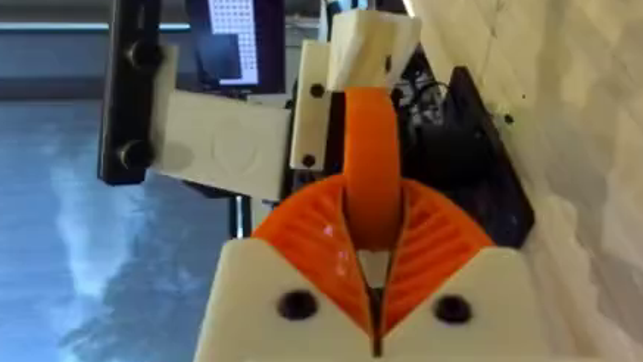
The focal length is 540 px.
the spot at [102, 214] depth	2603 mm.
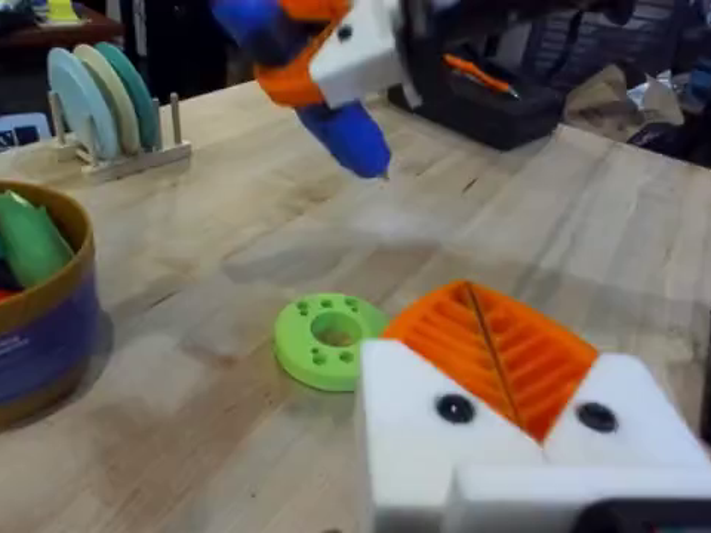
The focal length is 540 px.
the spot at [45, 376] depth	302 mm.
